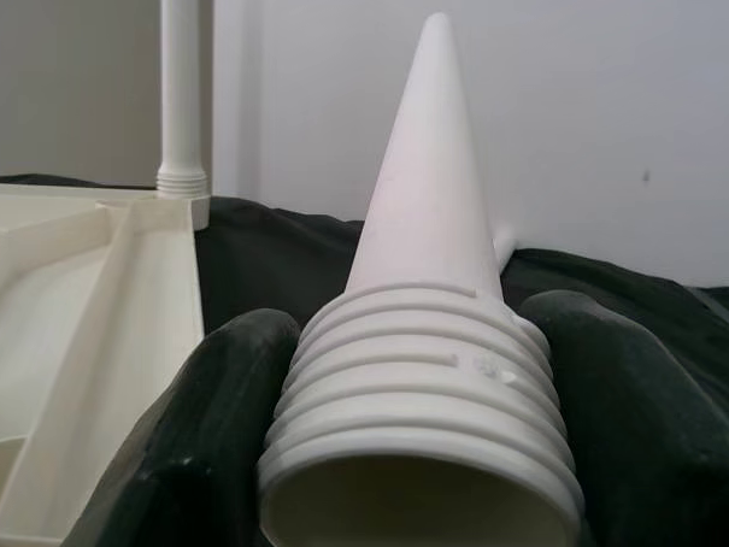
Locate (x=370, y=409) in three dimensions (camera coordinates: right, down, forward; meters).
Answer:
(0.001, 0.016, 0.059)

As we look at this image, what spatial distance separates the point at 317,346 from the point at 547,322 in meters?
0.038

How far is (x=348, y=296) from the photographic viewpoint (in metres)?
0.075

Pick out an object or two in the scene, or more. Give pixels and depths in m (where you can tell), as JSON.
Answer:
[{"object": "white table leg", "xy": [427, 348], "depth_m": 0.064}, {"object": "upturned white tabletop", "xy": [87, 301]}]

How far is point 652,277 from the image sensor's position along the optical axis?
18.00 inches

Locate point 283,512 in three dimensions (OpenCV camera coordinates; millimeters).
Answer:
(-12, 34, 70)

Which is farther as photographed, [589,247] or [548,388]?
[589,247]

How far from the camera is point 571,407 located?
69 mm

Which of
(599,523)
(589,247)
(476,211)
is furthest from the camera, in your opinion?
(589,247)

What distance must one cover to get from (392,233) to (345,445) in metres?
0.046

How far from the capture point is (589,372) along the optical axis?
68 millimetres

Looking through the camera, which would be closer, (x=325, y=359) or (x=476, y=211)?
(x=325, y=359)

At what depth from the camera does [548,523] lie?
6.7cm

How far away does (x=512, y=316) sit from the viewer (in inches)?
2.98

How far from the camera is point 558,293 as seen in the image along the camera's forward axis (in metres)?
0.086

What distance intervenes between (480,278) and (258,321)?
0.039 metres

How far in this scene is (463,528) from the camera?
0.246 ft

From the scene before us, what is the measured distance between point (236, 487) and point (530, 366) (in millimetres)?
42
